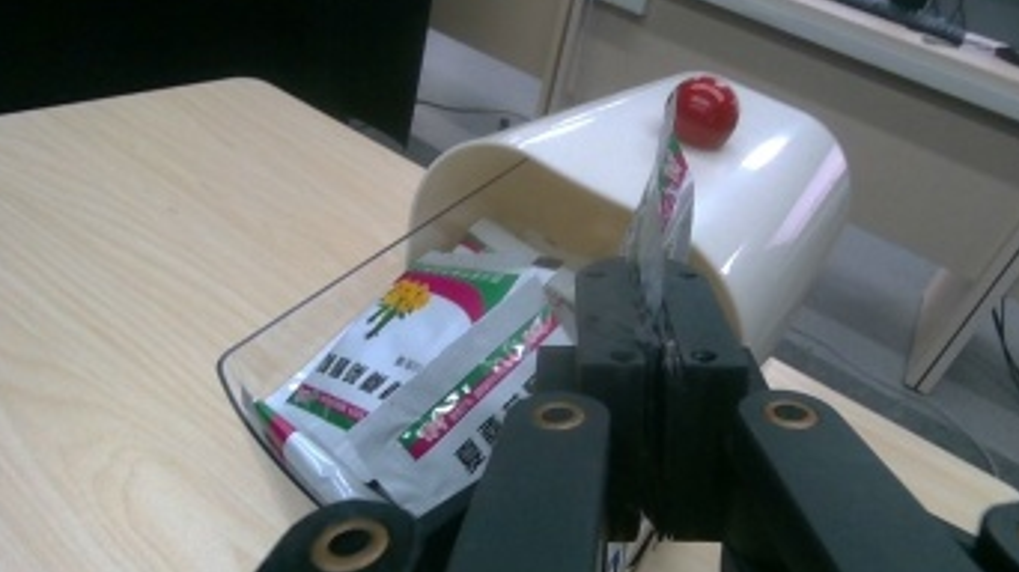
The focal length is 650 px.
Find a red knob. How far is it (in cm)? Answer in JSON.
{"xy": [704, 108], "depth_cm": 21.8}
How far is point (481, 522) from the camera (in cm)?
5.5
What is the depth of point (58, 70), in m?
1.007
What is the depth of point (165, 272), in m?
0.410
